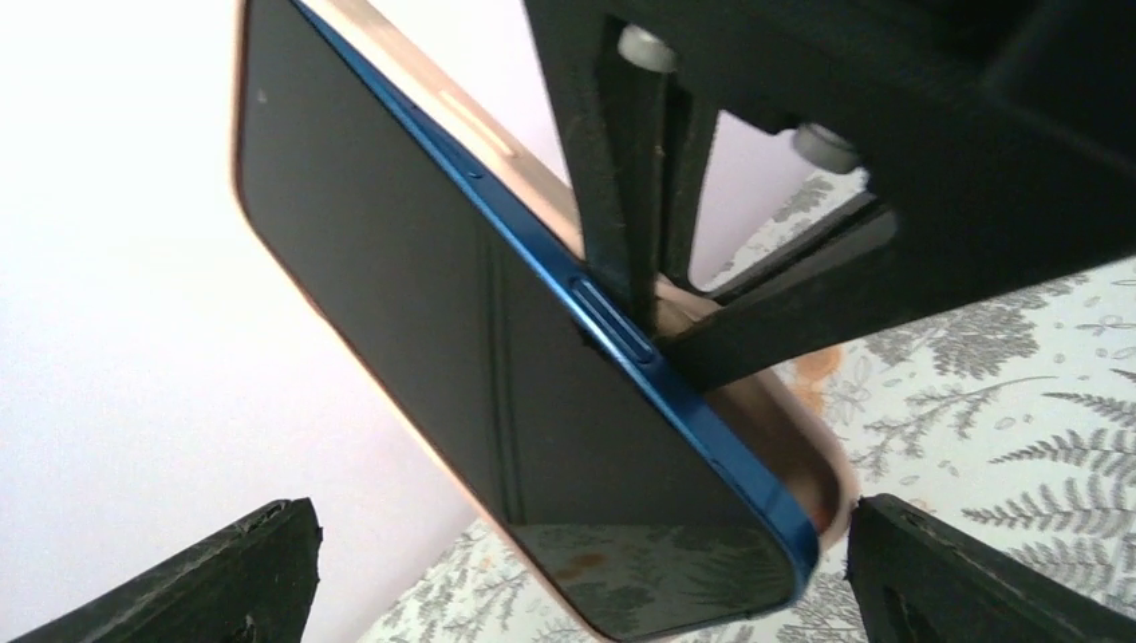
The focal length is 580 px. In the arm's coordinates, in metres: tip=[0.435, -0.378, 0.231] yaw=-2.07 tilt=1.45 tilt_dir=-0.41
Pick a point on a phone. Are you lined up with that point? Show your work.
Phone: at (641, 496)
Spot straight below the gripper: (678, 617)
Error right in the picture ≈ 0.008 m, ignoring height (the point only appears left of the landing spot because of the viewpoint)
Error up in the picture ≈ 0.009 m
Picture right, in the arm's axes = (cos(yaw), sin(yaw)) = (cos(-2.07), sin(-2.07)) = (-0.479, -0.878)
Picture up, in the arm's axes = (-sin(yaw), cos(yaw)) = (0.878, -0.479)
Move = error right × picture right + error up × picture up = 0.008 × (-0.479, -0.878) + 0.009 × (0.878, -0.479) = (0.004, -0.011) m
Goal = tip + move = (0.435, -0.378) + (0.004, -0.011) = (0.439, -0.389) m
Length of the move = √(0.004² + (-0.011)²) = 0.012 m
Lined up (within 0.02 m)? 0.012 < 0.02, so yes
